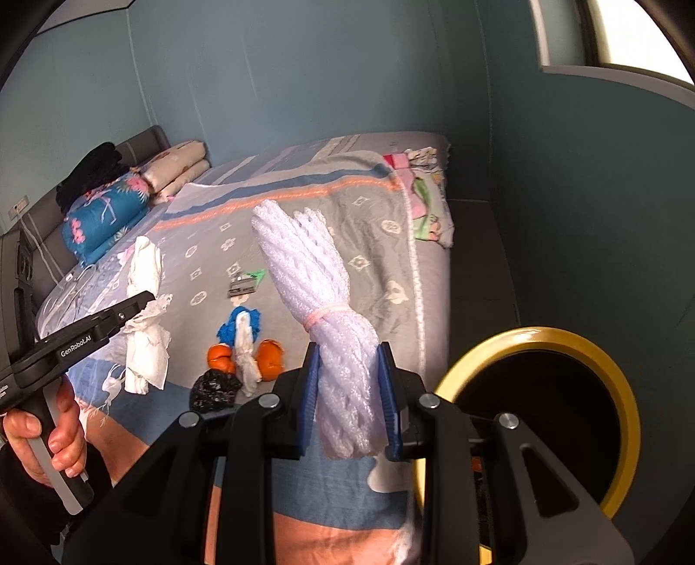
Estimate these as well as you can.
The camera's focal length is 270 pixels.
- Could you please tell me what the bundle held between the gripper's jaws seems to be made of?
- It seems to be made of soft foam netting.
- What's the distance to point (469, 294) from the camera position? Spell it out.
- One hundred four centimetres.
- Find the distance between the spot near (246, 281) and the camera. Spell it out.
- Fifty centimetres.
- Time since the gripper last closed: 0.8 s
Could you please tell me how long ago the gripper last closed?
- The gripper last closed 0.8 s ago.
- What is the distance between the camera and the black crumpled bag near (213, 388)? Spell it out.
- Thirty-one centimetres.
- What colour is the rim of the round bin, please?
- Yellow.
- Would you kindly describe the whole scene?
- A gripper holds a tied bundle above a bed with a patterned cover, where several small items are lying. Folded bedding rests along the headboard, and an open bin stands beside the bed. On the left, a hand holds another gripper that is grasping something white.
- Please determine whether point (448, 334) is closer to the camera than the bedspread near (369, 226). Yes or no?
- Yes.
